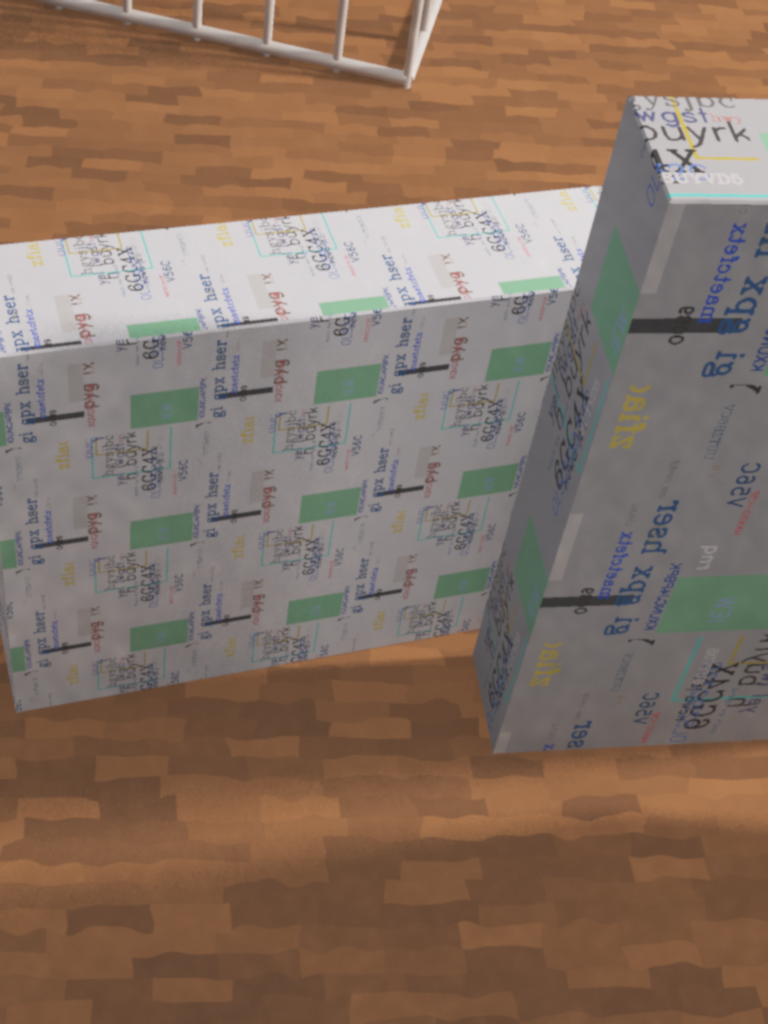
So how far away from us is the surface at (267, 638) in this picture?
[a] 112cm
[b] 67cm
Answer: b
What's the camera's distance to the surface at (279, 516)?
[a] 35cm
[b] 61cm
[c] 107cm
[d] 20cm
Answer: b
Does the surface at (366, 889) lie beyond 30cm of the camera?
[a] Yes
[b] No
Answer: a
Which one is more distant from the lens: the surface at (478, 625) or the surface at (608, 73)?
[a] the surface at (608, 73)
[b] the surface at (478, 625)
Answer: a
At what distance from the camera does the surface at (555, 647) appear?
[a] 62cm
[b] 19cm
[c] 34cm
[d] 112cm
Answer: a
